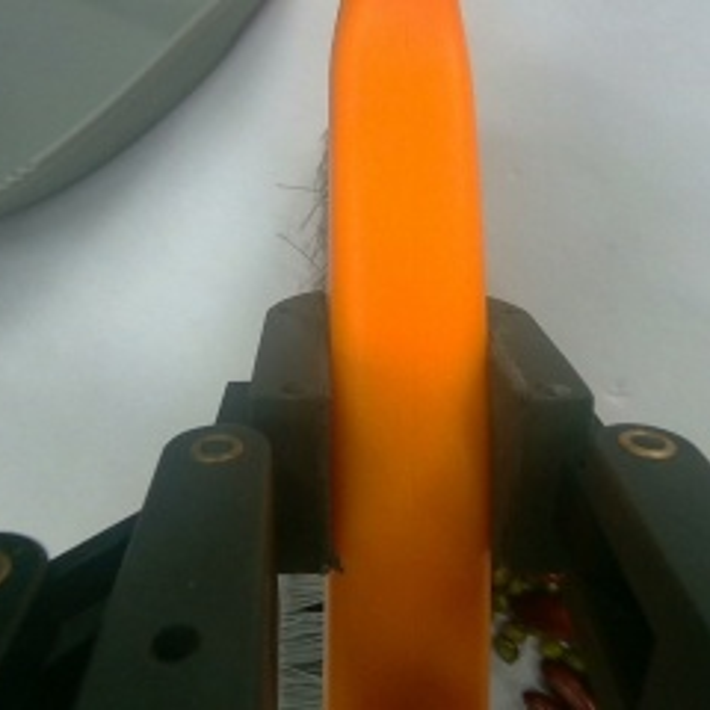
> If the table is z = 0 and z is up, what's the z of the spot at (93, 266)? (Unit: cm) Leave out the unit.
0.0
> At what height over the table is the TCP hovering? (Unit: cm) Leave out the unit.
3.5
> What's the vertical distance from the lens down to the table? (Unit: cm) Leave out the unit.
14.6
